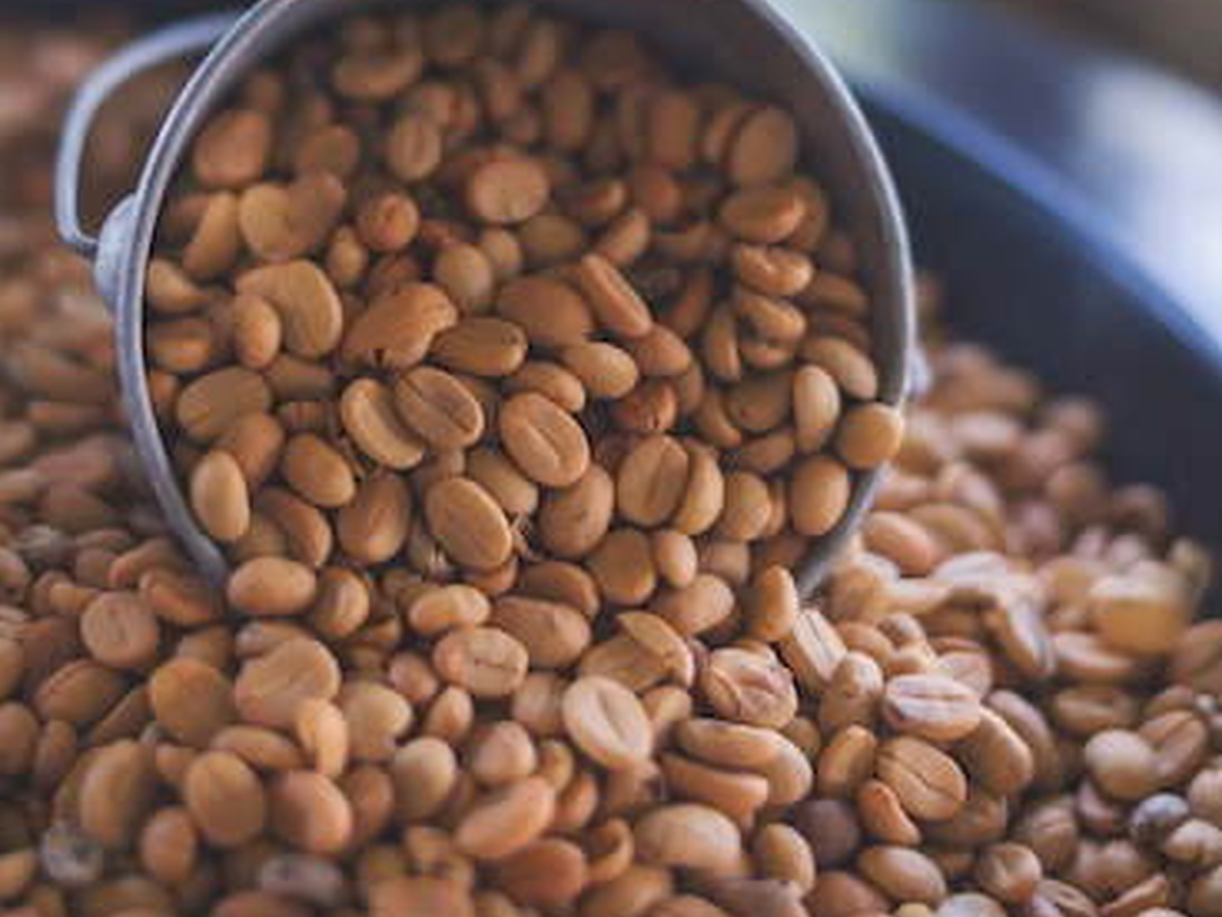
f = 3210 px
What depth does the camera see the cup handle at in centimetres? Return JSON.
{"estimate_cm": 34.7}

